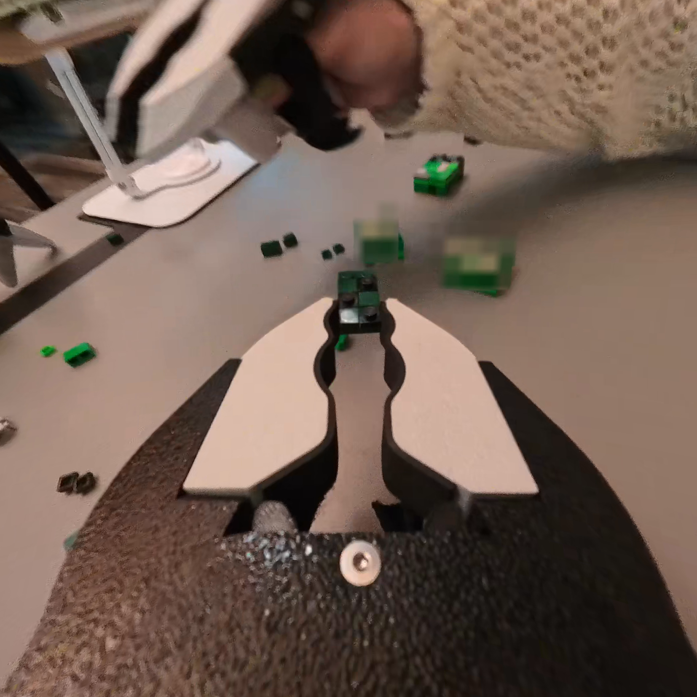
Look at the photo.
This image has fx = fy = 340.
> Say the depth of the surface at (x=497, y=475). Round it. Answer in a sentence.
The surface at (x=497, y=475) appears at a camera distance of 7 cm.
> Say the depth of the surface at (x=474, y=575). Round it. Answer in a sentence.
The surface at (x=474, y=575) appears at a camera distance of 5 cm.
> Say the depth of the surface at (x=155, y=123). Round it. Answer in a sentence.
The surface at (x=155, y=123) appears at a camera distance of 14 cm.
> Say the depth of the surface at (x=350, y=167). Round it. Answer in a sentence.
The surface at (x=350, y=167) appears at a camera distance of 38 cm.
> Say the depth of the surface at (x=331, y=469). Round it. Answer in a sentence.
The surface at (x=331, y=469) appears at a camera distance of 8 cm.
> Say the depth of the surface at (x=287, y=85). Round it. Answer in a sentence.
The surface at (x=287, y=85) appears at a camera distance of 16 cm.
